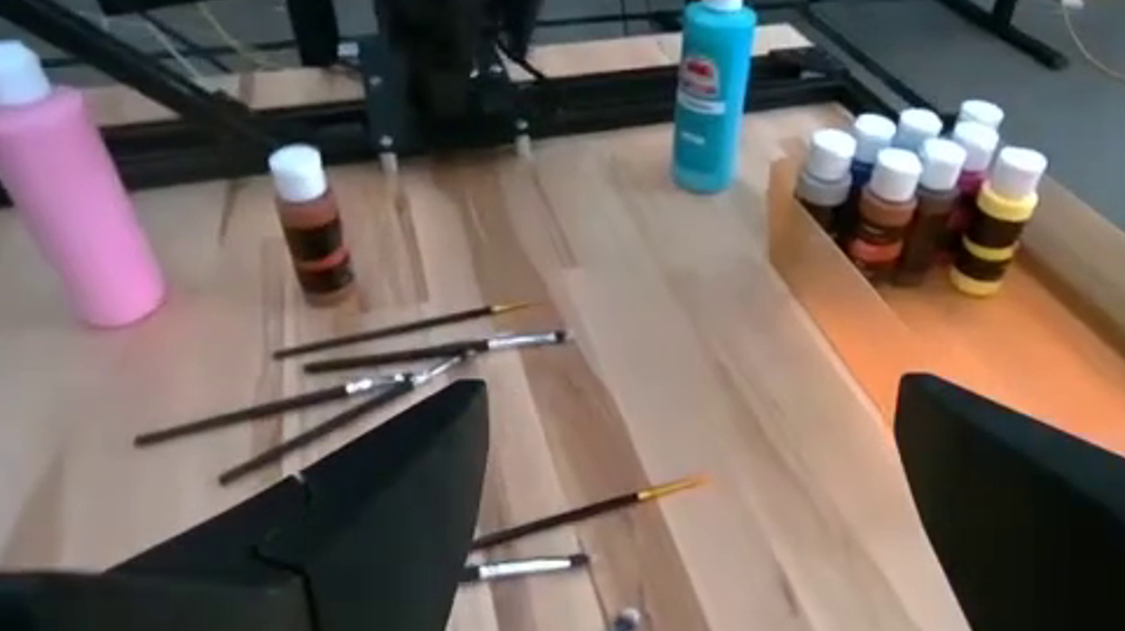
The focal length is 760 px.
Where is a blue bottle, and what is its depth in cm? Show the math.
Position in the image: (716, 17)
Edges: (678, 76), (746, 82)
Size in the image = sqrt((746 - 678)^2 + (82 - 76)^2) = 68 px
Physical size ≈ 4.8 cm
Depth = focal length * physical size / size in the image = 760 * 4.8 / 68 = 53.6 cm
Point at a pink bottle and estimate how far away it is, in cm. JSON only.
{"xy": [29, 120], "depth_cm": 36.7}
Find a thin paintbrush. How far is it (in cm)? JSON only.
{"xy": [504, 307], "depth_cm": 48.0}
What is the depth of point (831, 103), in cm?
71.7
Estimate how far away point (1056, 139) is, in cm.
242.1
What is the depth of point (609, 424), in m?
0.41
